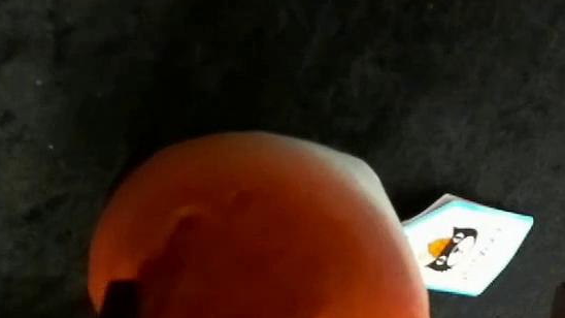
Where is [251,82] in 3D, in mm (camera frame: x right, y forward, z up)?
(-9, 205, 21)

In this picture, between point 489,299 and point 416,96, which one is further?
point 489,299

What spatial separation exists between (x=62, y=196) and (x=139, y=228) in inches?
1.80

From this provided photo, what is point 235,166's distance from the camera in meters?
0.17

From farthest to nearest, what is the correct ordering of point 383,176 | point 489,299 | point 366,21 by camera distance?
point 489,299, point 383,176, point 366,21

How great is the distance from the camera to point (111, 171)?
8.20 inches

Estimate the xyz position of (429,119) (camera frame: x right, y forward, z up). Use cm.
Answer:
(4.2, 22.5, 1.1)

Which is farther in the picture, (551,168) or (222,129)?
(551,168)

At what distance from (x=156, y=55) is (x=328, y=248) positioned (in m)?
0.07

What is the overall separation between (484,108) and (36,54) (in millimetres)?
127

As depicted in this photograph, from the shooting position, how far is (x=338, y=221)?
0.541 ft

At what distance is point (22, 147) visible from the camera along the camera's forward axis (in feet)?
0.65

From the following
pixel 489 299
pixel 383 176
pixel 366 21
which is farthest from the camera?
pixel 489 299

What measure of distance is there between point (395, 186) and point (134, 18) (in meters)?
0.10

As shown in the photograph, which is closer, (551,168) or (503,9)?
(503,9)

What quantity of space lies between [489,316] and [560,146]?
69mm

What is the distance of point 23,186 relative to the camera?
0.20 meters

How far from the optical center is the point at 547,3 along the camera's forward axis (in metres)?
0.22

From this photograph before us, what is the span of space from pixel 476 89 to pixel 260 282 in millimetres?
100

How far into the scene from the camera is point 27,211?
8.16 inches

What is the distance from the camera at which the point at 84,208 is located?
21.2 cm

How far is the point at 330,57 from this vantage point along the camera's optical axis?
207mm

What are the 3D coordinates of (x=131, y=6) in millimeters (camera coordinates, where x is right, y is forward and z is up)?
(-37, 185, 37)
